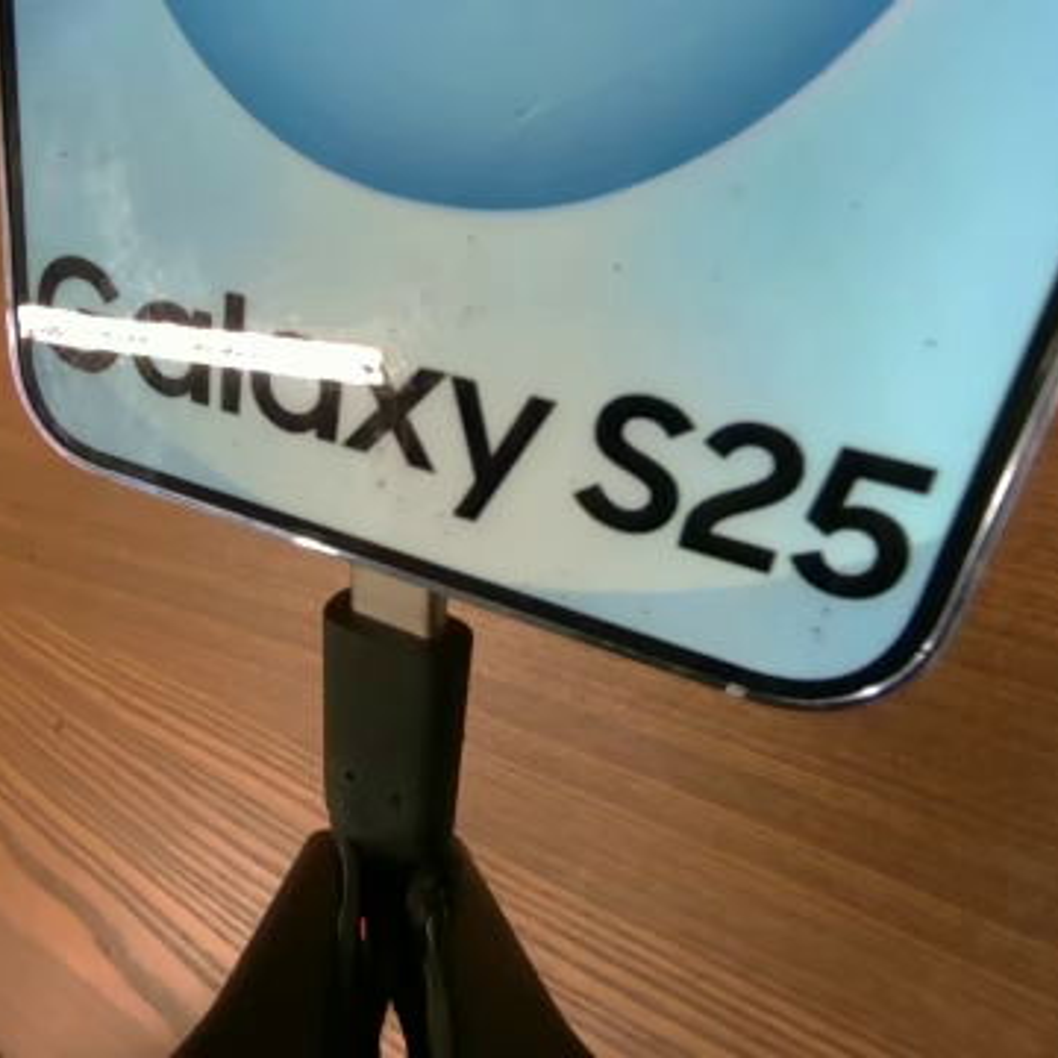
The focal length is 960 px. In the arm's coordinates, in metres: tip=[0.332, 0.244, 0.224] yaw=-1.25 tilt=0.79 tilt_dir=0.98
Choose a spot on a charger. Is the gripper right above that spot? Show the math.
Charger: pixel (395, 724)
Going straight down, the gripper lands at: (794, 752)
Offset right in the image ~ 0.008 m (measured parallel to the ground, though from here the point appears left of the landing spot)
Offset up in the image ~ 0.015 m
Image right, in the arm's axes = (cos(yaw), sin(yaw)) = (cos(-1.25), sin(-1.25)) = (0.315, -0.949)
Image up, in the arm's axes = (-sin(yaw), cos(yaw)) = (0.949, 0.315)
Move = offset right * image right + offset up * image up = 0.008 * (0.315, -0.949) + 0.015 * (0.949, 0.315) = (0.017, -0.003) m
Goal = tip + move = (0.332, 0.244) + (0.017, -0.003) = (0.349, 0.241) m
Length of the move = sqrt(0.017**2 + (-0.003)**2) = 0.017 m
Lined up (within 0.02 m)? 0.017 < 0.02, so yes
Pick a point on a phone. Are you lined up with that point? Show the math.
Phone: pixel (577, 236)
Going straight down, the gripper lands at: (794, 752)
Offset right in the image ~ 0.034 m (measured parallel to the ground, though from here the point appears left of the landing spot)
Offset up in the image ~ 0.045 m
Image right, in the arm's axes = (cos(yaw), sin(yaw)) = (cos(-1.25), sin(-1.25)) = (0.315, -0.949)
Image up, in the arm's axes = (-sin(yaw), cos(yaw)) = (0.949, 0.315)
Move = offset right * image right + offset up * image up = 0.034 * (0.315, -0.949) + 0.045 * (0.949, 0.315) = (0.053, -0.018) m
Goal = tip + move = (0.332, 0.244) + (0.053, -0.018) = (0.385, 0.226) m
Length of the move = sqrt(0.053**2 + (-0.018)**2) = 0.056 m
Lined up (within 0.02 m)? 0.056 >= 0.02, so no
